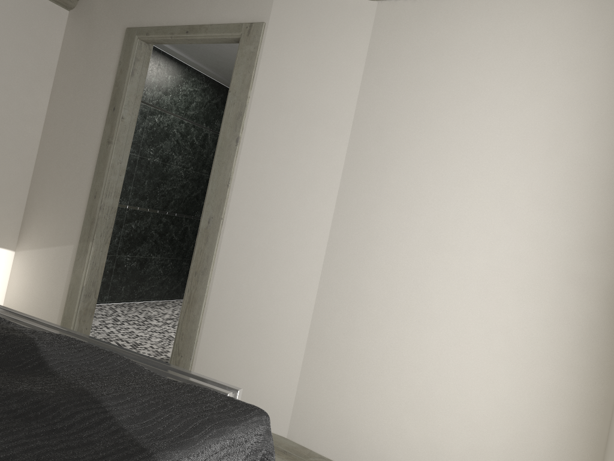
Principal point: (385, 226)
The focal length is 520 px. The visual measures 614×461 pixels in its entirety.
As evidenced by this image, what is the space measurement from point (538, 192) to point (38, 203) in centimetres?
421

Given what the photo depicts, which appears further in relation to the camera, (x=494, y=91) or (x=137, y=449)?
(x=494, y=91)

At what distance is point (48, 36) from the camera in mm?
4520

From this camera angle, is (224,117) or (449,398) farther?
(224,117)

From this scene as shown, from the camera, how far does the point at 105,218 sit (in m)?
4.10

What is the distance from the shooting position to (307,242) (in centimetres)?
320

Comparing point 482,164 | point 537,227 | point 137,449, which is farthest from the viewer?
point 482,164

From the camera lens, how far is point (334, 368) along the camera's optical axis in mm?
3019

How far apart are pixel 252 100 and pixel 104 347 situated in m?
1.79

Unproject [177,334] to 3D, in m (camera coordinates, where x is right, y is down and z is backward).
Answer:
(-1.38, 0.71, -3.47)

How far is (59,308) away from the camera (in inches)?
164

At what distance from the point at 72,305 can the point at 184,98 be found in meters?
2.94

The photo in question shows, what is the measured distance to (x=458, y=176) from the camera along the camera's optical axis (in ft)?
9.16

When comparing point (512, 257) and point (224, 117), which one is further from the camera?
point (224, 117)

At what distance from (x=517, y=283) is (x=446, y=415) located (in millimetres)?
765

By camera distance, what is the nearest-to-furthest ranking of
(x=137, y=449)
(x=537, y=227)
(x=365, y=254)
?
(x=137, y=449) < (x=537, y=227) < (x=365, y=254)

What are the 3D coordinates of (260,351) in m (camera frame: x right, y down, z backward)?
(-0.77, 0.77, -3.23)

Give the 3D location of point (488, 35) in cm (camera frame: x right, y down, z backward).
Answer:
(55, -102, -281)

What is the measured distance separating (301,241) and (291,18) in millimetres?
1444

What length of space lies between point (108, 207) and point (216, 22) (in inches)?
65.9

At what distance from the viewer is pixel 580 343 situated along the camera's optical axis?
7.87ft

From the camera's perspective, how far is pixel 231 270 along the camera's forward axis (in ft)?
11.0

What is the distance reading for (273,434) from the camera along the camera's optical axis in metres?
3.13
